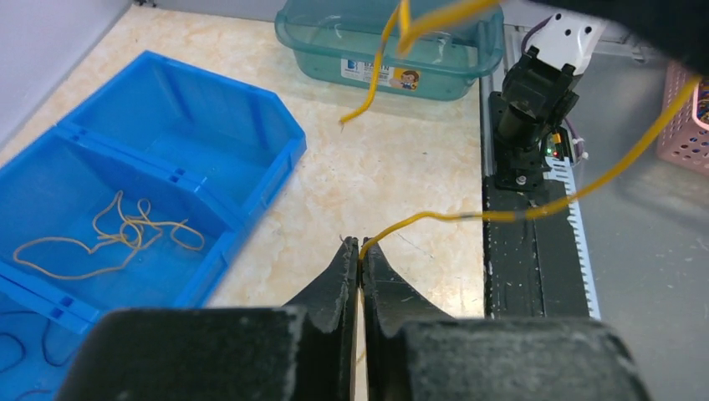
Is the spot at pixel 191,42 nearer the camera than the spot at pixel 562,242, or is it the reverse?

the spot at pixel 562,242

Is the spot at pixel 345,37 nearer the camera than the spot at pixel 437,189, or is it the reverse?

the spot at pixel 437,189

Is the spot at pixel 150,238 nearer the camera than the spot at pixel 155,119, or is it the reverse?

the spot at pixel 150,238

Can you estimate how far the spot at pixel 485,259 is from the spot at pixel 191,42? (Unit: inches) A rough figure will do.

approx. 25 in

